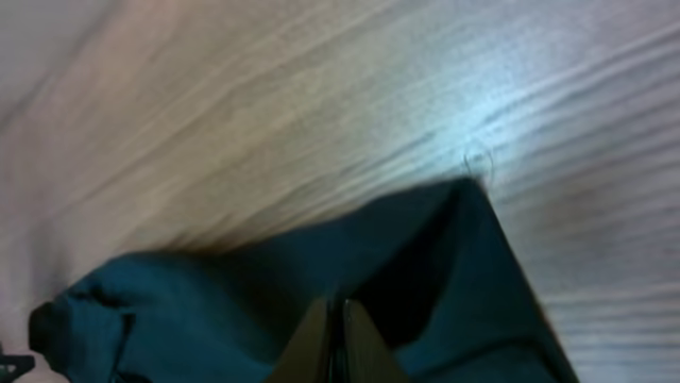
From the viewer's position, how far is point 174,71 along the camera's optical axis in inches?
13.09

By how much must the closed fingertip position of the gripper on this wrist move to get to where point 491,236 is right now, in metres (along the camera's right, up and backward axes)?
(0.096, 0.006, -0.119)

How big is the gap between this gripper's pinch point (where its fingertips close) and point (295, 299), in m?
0.20

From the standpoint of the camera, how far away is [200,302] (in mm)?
327

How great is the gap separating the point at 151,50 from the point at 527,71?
33.9 centimetres

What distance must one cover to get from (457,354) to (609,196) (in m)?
0.14

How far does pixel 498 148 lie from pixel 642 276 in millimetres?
100

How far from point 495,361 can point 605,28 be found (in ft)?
0.67

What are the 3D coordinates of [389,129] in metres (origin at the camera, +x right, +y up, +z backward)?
(0.036, 0.042, -0.240)

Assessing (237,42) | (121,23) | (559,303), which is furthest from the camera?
(121,23)

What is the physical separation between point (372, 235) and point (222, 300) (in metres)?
0.16

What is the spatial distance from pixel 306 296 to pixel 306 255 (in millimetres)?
33

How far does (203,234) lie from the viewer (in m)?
0.34

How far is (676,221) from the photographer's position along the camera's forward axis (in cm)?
17.5

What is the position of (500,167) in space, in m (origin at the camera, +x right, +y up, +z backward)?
(0.100, 0.014, -0.210)

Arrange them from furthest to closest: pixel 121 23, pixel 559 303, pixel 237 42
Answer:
pixel 121 23 > pixel 237 42 > pixel 559 303

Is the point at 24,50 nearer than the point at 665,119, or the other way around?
the point at 665,119

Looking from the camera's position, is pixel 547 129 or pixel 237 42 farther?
pixel 237 42

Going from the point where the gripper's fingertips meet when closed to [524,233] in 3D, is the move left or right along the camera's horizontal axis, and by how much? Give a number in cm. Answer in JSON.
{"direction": "right", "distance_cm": 11.4}

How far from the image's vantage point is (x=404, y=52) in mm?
229

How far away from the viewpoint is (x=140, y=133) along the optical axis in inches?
14.45

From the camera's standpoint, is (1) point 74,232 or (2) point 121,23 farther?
(1) point 74,232

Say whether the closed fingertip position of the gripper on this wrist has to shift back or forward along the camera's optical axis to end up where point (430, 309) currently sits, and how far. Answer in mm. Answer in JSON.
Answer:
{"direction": "forward", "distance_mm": 140}

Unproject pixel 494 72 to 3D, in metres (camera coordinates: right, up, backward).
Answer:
(0.095, 0.070, -0.206)

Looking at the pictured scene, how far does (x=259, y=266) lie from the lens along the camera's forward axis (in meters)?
0.31

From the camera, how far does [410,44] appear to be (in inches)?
8.94

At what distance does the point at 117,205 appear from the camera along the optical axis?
0.40 metres
